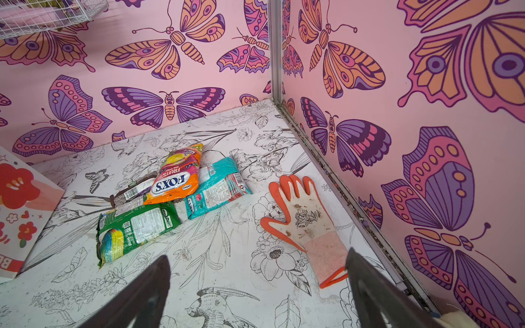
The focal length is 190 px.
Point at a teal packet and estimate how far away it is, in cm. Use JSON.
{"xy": [223, 186], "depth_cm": 43.4}
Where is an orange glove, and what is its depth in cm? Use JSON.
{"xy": [307, 230], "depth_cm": 35.8}
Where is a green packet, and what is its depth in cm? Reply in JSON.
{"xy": [133, 223], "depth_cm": 39.7}
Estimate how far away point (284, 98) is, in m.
0.728
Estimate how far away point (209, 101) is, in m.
0.698
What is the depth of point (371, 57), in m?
0.304
